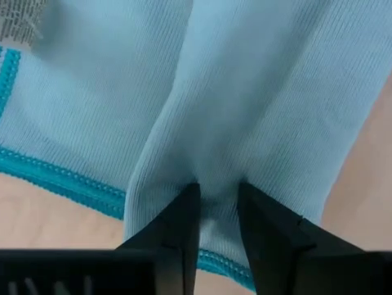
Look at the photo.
point <143, 254> depth from viewpoint: 3.5 cm
which nearer the blue towel seen at <252, 107> or point <184, 240>: Point <184, 240>
closer: point <175, 154> or point <314, 228>: Point <314, 228>
point <88, 119> z distance from camera: 10.3 cm
camera-to-point <313, 36> distance: 9.9 cm
depth of point <364, 19>: 9.8 cm
